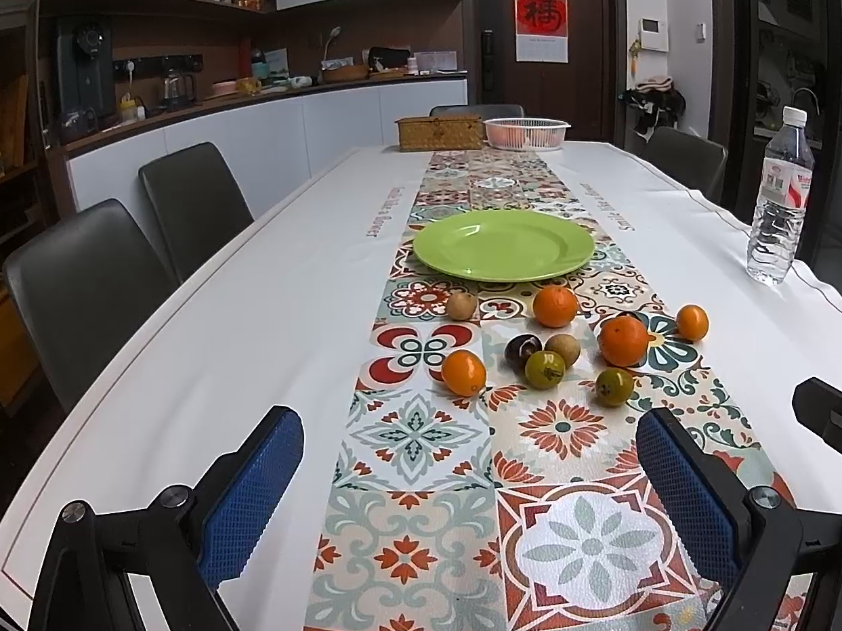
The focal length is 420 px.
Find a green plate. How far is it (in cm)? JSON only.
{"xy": [498, 244], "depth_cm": 52.7}
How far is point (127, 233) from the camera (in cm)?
67.4
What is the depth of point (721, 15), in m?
1.431
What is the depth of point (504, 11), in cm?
214.0
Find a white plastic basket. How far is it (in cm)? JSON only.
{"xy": [509, 133], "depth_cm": 115.9}
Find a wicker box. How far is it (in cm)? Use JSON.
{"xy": [460, 131], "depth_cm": 116.9}
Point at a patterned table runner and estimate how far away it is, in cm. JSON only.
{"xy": [502, 558], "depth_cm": 18.3}
